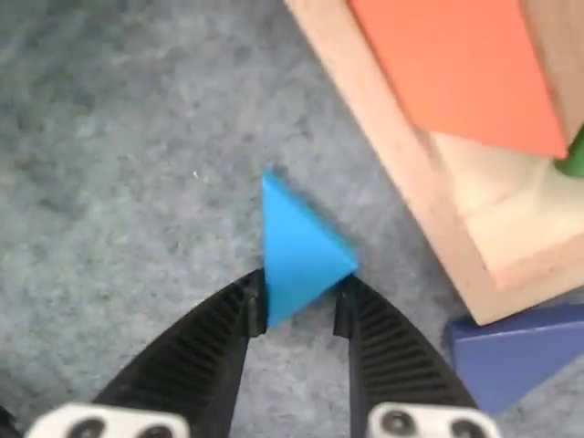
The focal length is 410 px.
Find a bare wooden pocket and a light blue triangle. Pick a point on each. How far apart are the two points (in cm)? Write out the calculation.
Bare wooden pocket: pixel (511, 220), depth ≈ 10.4 cm
Light blue triangle: pixel (301, 251), depth ≈ 10.5 cm
Difference across the image ≈ 5.3 cm
Depth difference = 10.5 - 10.4 = 0.1 cm
Total distance = √(difference across the image² + depth difference²) = √(5.3² + 0.1²) = 5.3 cm
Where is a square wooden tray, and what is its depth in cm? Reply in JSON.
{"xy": [422, 197], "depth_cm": 9.7}
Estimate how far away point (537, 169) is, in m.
0.099
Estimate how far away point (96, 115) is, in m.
0.099
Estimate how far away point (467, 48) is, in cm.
7.9
